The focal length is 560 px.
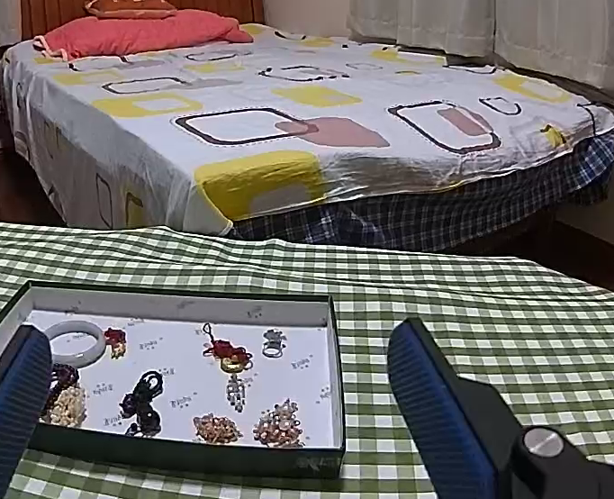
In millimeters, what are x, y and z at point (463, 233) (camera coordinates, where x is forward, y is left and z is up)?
(1199, -349, 30)

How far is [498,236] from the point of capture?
4.334 ft

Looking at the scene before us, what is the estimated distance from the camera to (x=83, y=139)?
46.64 inches

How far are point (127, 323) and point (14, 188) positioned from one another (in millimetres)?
1996

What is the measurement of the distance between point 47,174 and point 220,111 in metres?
0.81

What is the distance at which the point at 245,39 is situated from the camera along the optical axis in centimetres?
243.9

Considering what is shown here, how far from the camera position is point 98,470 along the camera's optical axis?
1.250 feet

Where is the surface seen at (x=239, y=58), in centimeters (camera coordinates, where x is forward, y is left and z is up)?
(189.0, 23.4, 68.1)

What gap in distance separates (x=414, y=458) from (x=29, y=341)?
1.238 ft

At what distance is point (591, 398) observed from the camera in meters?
0.47

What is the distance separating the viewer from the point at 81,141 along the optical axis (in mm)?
1198

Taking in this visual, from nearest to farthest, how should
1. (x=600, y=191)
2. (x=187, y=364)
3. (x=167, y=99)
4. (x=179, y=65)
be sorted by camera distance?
(x=187, y=364) → (x=167, y=99) → (x=600, y=191) → (x=179, y=65)

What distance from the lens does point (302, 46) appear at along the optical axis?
229.3cm

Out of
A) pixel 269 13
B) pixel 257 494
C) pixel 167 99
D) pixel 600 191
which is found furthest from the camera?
pixel 269 13

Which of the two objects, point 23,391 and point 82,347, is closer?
point 23,391

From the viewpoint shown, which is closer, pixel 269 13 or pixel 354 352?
pixel 354 352

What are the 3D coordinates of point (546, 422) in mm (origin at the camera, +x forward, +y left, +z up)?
(449, -220, -158)

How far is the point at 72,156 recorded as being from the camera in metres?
1.29

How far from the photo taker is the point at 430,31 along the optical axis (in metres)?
2.00

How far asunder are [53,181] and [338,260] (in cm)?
114.8

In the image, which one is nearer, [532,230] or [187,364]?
[187,364]

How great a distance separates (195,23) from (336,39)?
670mm

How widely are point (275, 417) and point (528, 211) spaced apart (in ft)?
3.65
